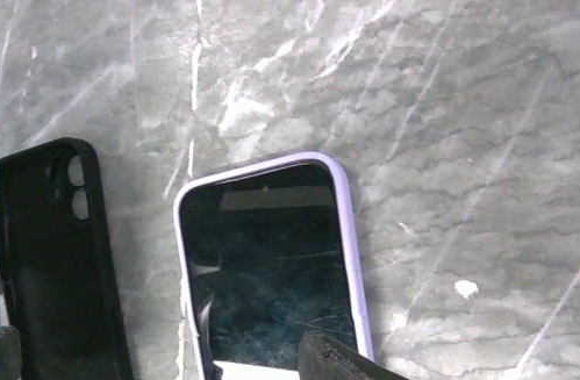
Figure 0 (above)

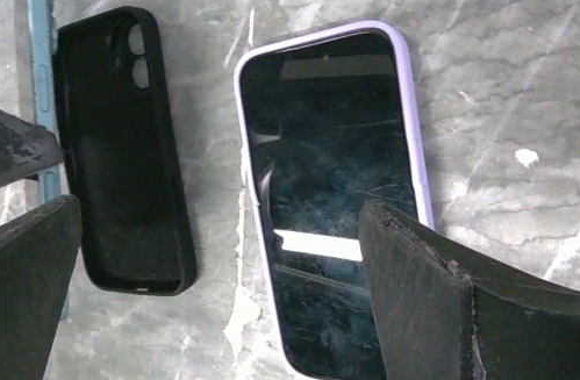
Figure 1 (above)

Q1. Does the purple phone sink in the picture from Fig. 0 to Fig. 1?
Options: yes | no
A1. no

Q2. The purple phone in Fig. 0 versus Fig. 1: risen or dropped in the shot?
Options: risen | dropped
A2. dropped

